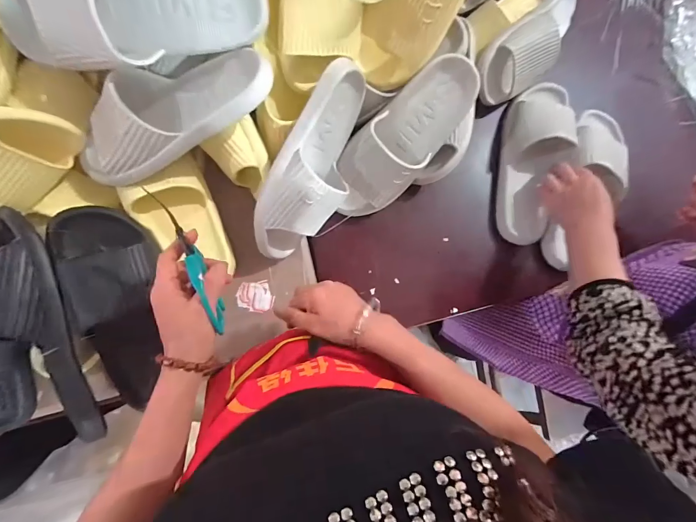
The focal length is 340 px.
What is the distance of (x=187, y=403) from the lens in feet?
1.058

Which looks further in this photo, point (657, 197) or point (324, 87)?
point (657, 197)

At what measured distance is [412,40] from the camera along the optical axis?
442mm

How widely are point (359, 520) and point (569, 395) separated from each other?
516 mm

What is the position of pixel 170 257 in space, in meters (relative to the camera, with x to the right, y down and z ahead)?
(-0.172, -0.003, 0.330)

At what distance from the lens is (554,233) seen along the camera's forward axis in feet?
1.855

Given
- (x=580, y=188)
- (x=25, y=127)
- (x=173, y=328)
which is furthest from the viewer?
(x=580, y=188)

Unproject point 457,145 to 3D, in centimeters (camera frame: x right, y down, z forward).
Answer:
(16.7, -17.5, 51.7)

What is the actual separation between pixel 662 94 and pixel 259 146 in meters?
0.764

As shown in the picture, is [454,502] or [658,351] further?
[658,351]

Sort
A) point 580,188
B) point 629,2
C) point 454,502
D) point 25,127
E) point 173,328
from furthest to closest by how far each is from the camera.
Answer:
point 629,2 → point 580,188 → point 25,127 → point 173,328 → point 454,502

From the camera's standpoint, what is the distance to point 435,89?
48.3 cm

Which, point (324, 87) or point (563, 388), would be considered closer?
point (324, 87)

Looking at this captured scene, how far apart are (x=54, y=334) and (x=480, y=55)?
0.684 metres

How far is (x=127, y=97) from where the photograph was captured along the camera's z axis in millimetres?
395

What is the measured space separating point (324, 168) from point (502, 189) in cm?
30.8

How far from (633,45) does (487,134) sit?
0.351 m

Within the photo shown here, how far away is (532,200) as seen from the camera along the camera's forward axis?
0.586 meters

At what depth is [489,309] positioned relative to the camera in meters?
0.682

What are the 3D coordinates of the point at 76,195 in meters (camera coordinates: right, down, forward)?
(-0.356, -0.086, 0.447)

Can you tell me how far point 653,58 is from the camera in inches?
25.70

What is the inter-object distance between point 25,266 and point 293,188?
30.2cm

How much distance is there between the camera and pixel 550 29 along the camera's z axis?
1.685 feet
